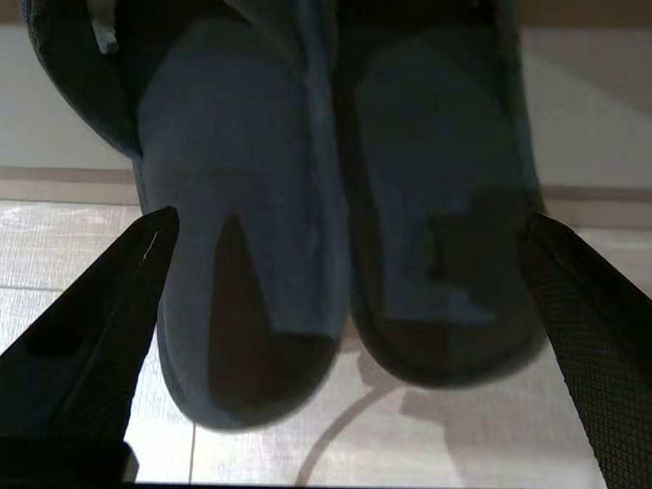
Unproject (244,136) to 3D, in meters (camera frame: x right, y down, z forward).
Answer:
(-0.033, -0.043, 0.190)

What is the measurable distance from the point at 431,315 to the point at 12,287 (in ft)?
0.826

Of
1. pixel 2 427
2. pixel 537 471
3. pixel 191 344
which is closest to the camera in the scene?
pixel 2 427

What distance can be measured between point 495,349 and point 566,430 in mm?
112

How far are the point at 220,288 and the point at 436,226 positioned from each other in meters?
0.093

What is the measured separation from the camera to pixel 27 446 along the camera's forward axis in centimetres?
6.3

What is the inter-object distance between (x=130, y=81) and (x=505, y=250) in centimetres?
18.5

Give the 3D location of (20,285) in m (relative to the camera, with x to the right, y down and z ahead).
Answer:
(-0.187, 0.025, 0.282)

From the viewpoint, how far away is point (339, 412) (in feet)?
0.860

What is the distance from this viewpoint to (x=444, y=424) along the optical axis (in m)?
0.258

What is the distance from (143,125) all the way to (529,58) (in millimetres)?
179

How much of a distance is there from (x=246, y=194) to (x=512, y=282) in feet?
0.365

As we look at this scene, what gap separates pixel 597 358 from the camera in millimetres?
91

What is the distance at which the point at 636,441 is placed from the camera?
81mm

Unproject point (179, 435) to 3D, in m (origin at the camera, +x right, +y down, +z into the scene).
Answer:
(-0.083, 0.107, 0.263)

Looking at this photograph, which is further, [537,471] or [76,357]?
[537,471]

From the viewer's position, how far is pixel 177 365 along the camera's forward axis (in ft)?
0.575

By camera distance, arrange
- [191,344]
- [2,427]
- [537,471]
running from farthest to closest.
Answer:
[537,471] → [191,344] → [2,427]

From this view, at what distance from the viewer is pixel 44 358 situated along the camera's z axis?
0.254 ft

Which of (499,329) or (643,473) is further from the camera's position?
(499,329)

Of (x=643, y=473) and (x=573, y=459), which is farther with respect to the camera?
(x=573, y=459)

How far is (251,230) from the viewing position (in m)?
0.184

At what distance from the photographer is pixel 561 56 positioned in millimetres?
217
